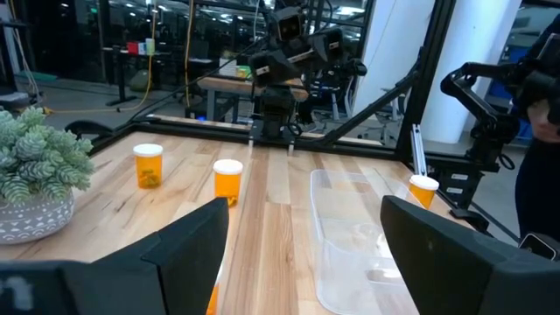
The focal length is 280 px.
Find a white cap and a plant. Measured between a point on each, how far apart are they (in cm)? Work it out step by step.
White cap: pixel (226, 166), depth ≈ 46.1 cm
Plant: pixel (45, 163), depth ≈ 30.3 cm
Gap across the image ≈ 16.4 cm
Depth gap = 46.1 − 30.3 = 15.8 cm
Straight-line distance = √(gap across the image² + depth gap²) = √(16.4² + 15.8²) = 22.8 cm
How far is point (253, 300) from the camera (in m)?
0.30
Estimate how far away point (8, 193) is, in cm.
28.6
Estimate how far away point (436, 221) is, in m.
0.08
